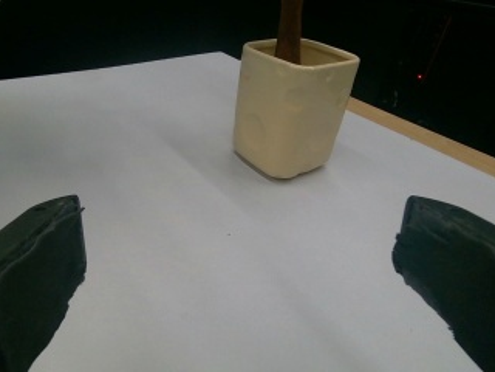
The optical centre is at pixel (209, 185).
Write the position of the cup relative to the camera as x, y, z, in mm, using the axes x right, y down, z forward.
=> (67, -62, 274)
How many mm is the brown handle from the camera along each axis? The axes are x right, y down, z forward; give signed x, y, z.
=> (68, -135, 289)
